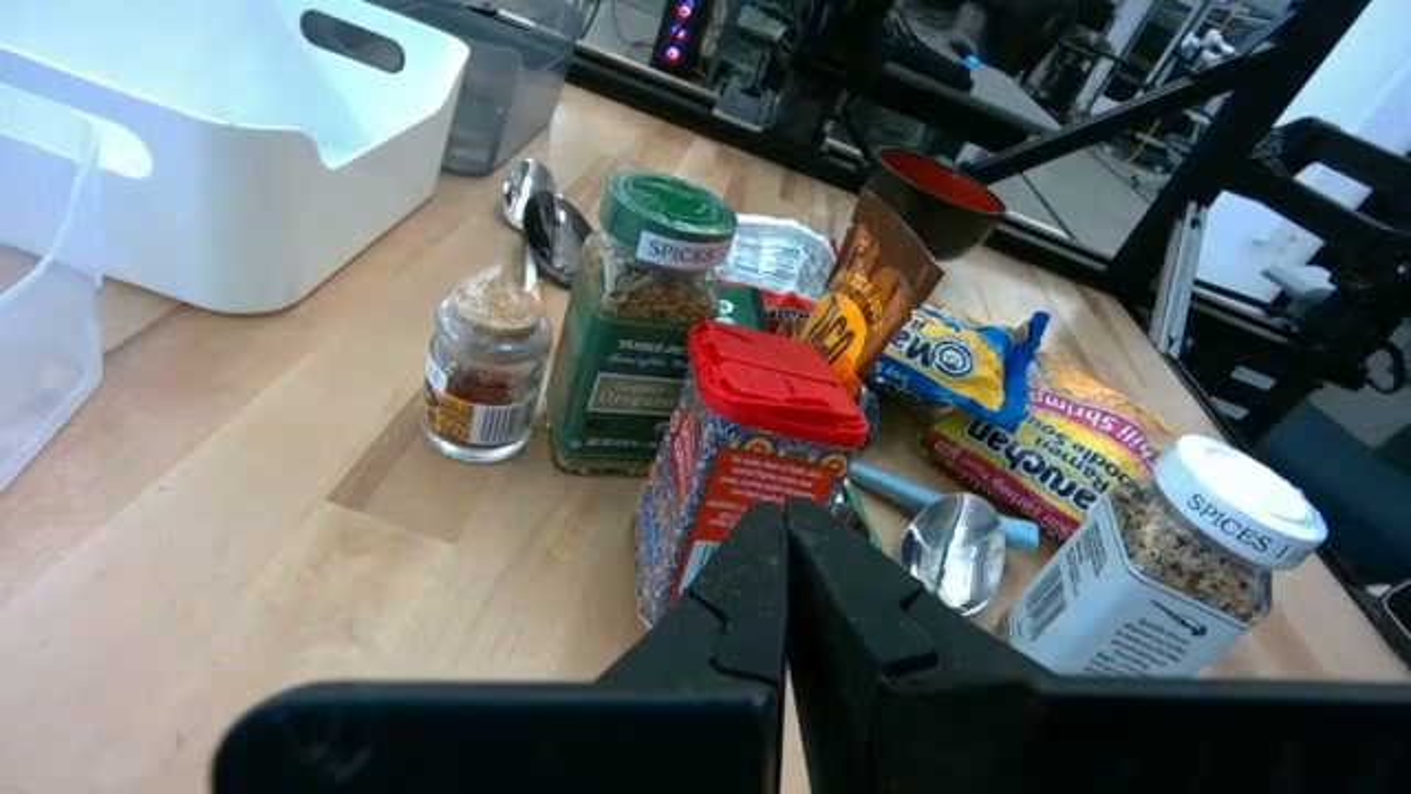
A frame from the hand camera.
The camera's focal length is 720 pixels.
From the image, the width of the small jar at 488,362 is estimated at 38 mm.
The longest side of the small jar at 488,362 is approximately 68 mm.
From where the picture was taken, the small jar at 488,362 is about 234 mm away.
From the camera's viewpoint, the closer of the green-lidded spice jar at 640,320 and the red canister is the red canister.
